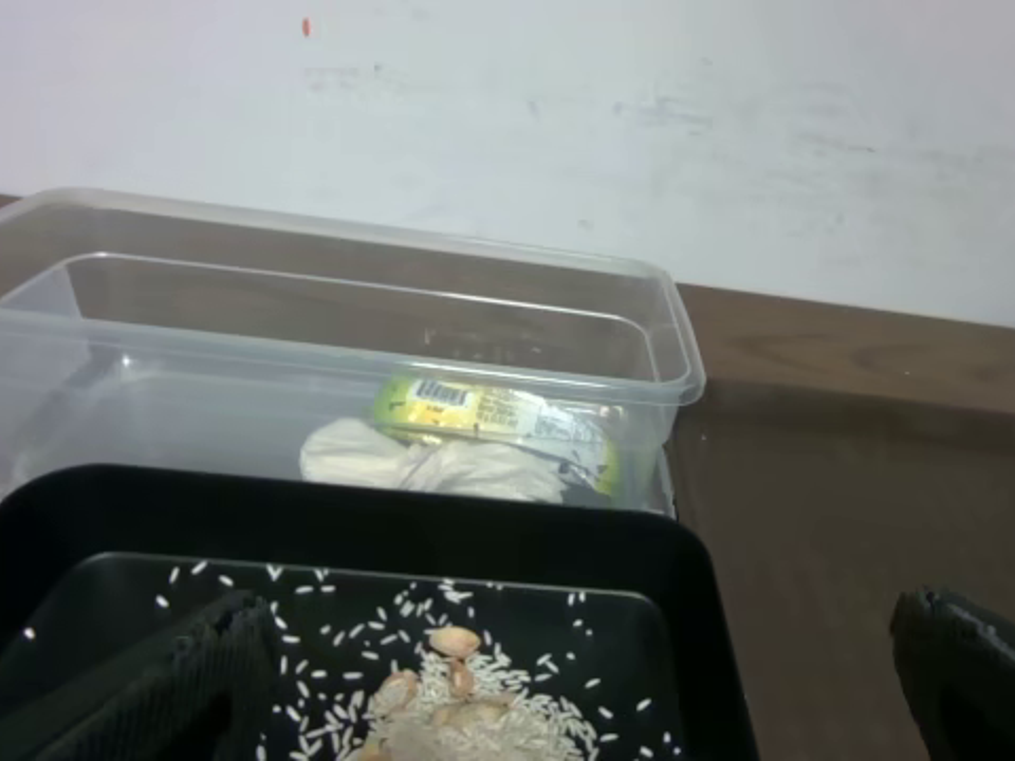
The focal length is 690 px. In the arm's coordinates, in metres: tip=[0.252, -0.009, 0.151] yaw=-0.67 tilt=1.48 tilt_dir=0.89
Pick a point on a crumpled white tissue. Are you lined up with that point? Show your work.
Crumpled white tissue: pixel (432, 463)
Spot straight below the gripper: below the picture
Gap right in the picture: about -0.046 m
Gap up in the picture: about 0.173 m
Picture right, in the arm's axes = (cos(yaw), sin(yaw)) = (cos(-0.67), sin(-0.67)) = (0.784, -0.621)
Picture up, in the arm's axes = (-sin(yaw), cos(yaw)) = (0.621, 0.784)
Move = gap right * picture right + gap up * picture up = -0.046 * (0.784, -0.621) + 0.173 * (0.621, 0.784) = (0.071, 0.164) m
Goal = tip + move = (0.252, -0.009) + (0.071, 0.164) = (0.323, 0.155) m
Length of the move = sqrt(0.071^2 + 0.164^2) = 0.179 m
Lined up (within 0.02 m)? 0.179 >= 0.02, so no
